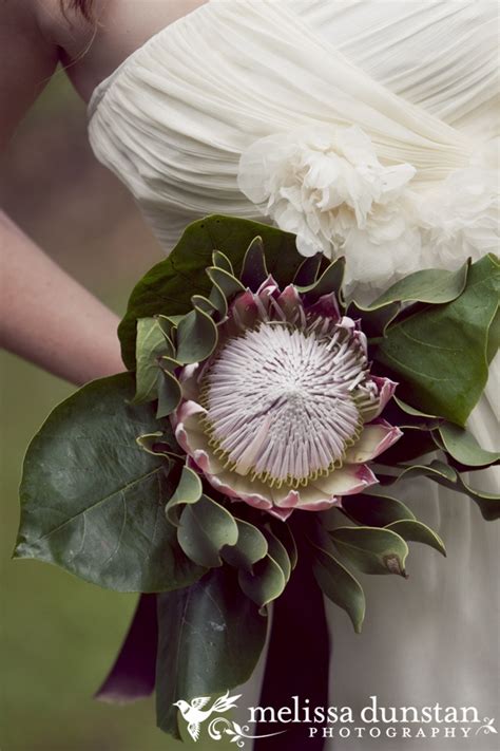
Please tell me the depth of the large green leaf at pixel column 101, row 494 as seen from the camera.
Options: 82.1 cm | 42.5 cm
-> 82.1 cm
Give the depth of the point at column 444, row 327 relative to the camera.
Options: 50.0 cm | 82.1 cm
-> 82.1 cm
How far apart are the point at column 477, row 164 and the point at column 444, row 327 in real space, point to point?
Options: 28.0 cm | 6.7 cm | 3.3 cm | 13.7 cm
-> 13.7 cm
